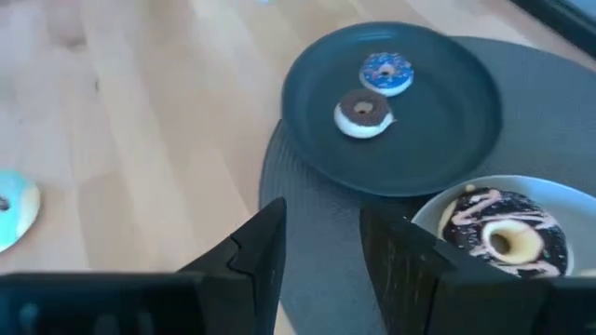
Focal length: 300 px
### I need to know: is pixel (279, 55) nearer the camera than the lighter plate near (568, 207) is?
nope

### I need to know: is pixel (338, 162) nearer the camera than pixel (219, 39) is?
yep

### I need to know: is pixel (348, 298) nearer the camera than pixel (161, 203) is?
yep

### Tell me the distance between the camera and pixel (71, 237). Roughly is fine.
27 cm

